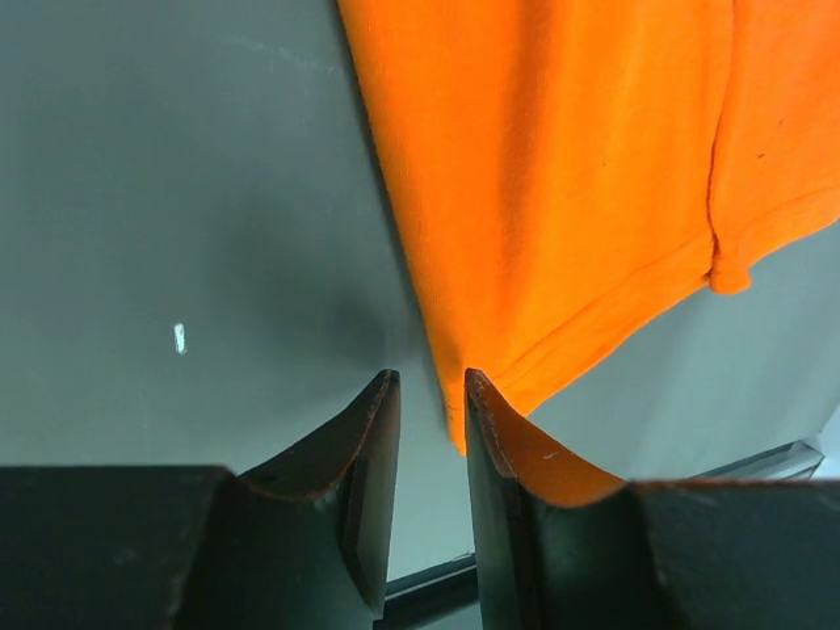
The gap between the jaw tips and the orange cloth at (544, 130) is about 7.6 centimeters.
